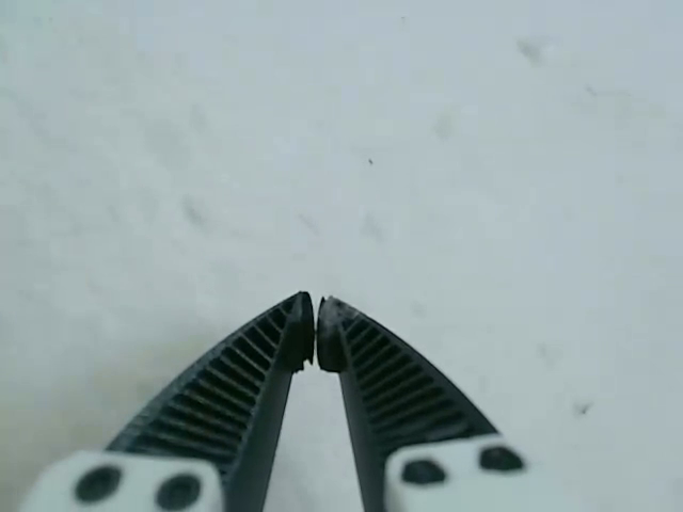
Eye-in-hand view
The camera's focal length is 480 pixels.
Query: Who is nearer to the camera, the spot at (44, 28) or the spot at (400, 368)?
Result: spot at (400, 368)
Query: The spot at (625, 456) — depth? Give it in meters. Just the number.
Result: 0.183
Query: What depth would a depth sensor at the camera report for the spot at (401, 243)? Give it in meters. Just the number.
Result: 0.190
